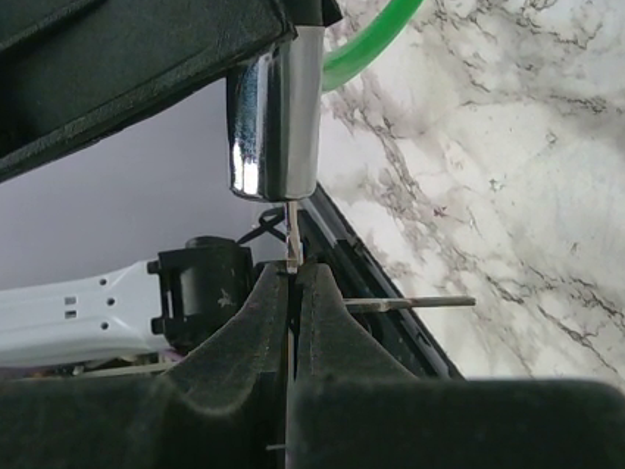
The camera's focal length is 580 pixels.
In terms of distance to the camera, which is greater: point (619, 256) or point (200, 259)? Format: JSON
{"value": "point (200, 259)"}
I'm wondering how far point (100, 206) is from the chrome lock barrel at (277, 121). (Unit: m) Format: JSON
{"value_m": 0.658}
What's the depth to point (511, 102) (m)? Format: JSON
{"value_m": 0.270}
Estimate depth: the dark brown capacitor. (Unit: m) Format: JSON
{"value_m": null}
